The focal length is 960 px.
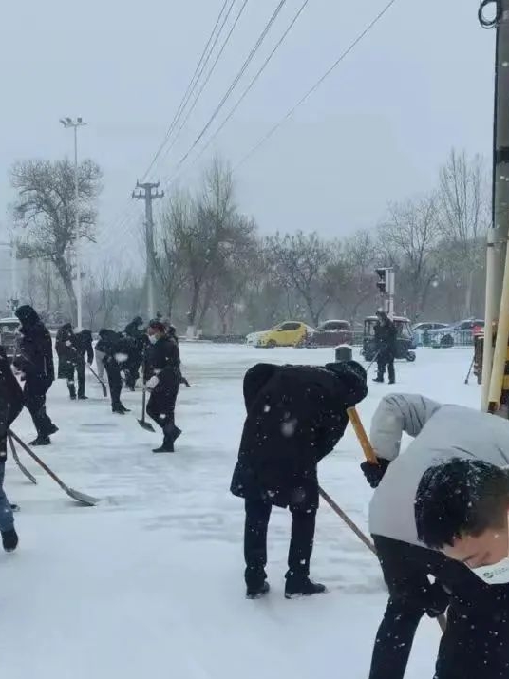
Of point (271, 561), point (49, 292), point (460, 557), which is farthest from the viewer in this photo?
point (49, 292)

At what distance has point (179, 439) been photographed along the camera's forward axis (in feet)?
41.5

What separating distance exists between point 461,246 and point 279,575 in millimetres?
49288

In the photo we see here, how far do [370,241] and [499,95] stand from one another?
5406 cm

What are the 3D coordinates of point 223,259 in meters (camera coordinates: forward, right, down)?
(53.63, -1.73, -4.35)

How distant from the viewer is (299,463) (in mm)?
5260

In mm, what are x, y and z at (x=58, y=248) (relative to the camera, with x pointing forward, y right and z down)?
(52705, -10710, -4937)

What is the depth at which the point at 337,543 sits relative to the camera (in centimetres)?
701

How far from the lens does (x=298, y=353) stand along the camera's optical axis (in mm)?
34369

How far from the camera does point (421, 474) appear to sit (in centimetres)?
328

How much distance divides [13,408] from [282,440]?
2.42 meters

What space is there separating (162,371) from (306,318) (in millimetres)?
50243

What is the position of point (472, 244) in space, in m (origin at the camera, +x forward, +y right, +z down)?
(53.09, 11.71, -5.05)

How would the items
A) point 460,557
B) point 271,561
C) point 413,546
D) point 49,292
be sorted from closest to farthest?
point 460,557, point 413,546, point 271,561, point 49,292

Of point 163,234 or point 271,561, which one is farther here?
point 163,234

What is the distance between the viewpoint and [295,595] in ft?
18.5

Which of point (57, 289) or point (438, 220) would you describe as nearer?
point (438, 220)

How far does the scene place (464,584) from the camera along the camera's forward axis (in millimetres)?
2314

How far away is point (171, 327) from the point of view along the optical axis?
1230 centimetres

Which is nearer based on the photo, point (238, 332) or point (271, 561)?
point (271, 561)

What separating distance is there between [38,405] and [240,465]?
6.93 metres

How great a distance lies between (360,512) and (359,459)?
273 centimetres

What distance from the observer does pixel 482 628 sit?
230 cm
